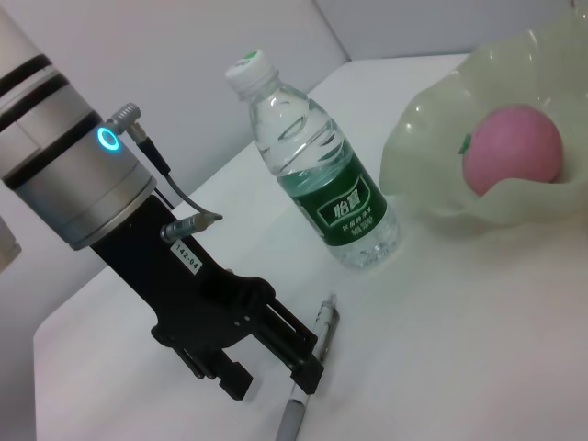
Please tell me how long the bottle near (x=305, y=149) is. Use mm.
178 mm

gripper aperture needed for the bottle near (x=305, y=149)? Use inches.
2.2 in

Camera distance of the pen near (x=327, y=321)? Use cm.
40.1 cm

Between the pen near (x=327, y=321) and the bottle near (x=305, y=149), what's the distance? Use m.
0.124 m

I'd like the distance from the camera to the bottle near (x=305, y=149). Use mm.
382 mm

